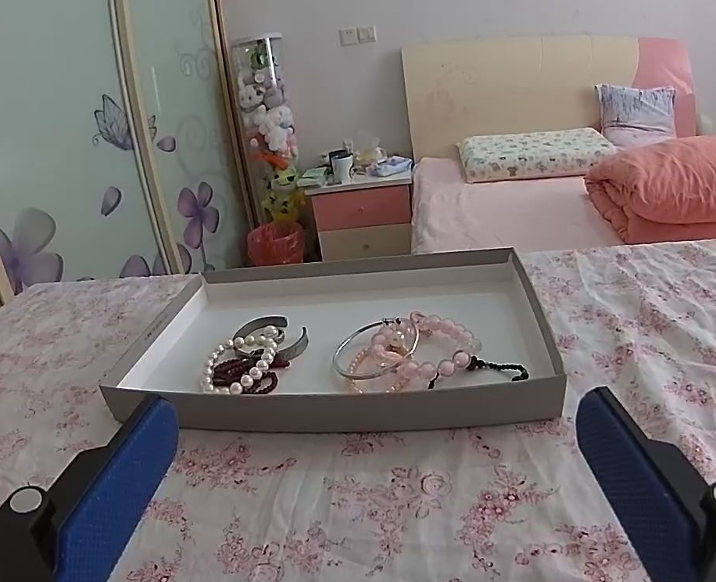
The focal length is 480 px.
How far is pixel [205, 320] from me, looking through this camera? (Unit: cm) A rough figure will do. Maybe 47 cm.
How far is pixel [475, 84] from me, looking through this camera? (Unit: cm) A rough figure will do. Maybe 204 cm.
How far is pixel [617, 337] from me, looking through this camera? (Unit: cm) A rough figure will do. Maybe 34 cm.
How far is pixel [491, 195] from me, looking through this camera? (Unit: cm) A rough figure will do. Maybe 166 cm.
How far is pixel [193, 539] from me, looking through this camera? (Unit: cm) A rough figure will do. Maybe 24 cm.
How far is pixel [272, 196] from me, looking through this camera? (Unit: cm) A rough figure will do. Maybe 225 cm.
